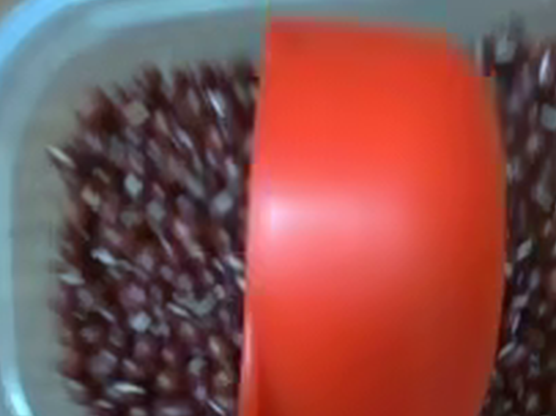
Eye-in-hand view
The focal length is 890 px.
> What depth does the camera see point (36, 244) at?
about 7.6in
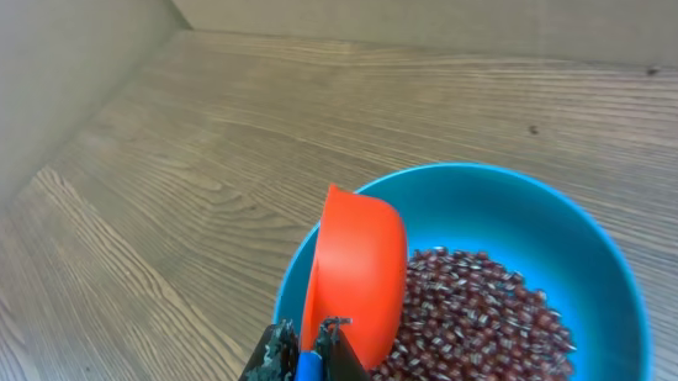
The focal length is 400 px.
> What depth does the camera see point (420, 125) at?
about 15.9in
